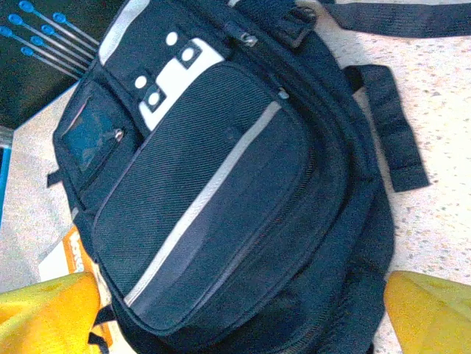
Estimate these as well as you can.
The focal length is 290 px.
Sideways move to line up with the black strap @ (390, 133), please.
Estimate: 0.121 m right.

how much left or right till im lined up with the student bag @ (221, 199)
It's 0.014 m left.

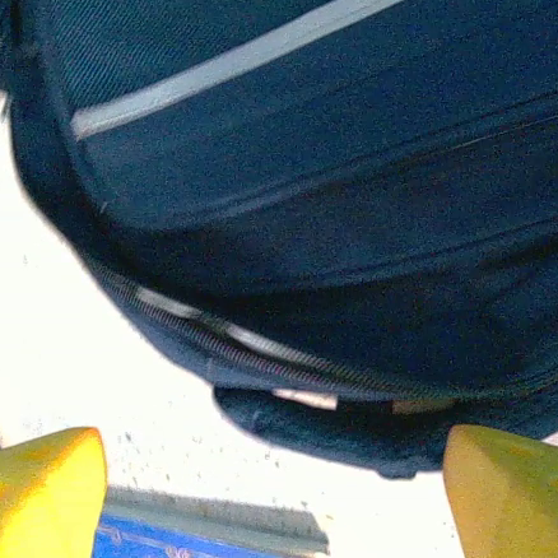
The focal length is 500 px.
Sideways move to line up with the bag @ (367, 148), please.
Estimate: 0.029 m right.

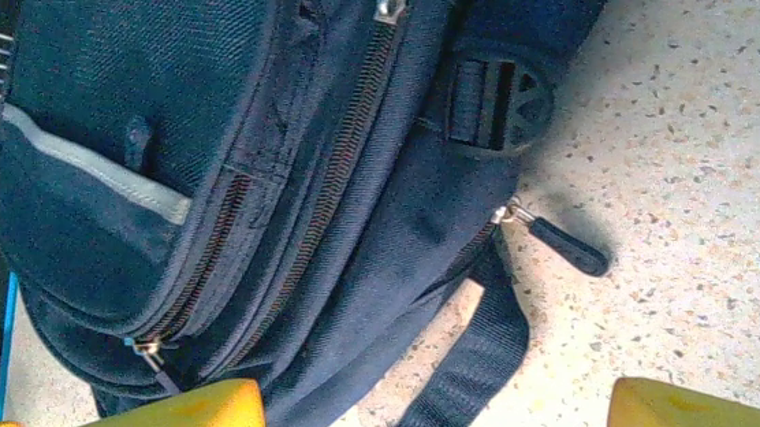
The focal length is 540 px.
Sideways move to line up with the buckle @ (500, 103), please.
Estimate: 0.020 m right.

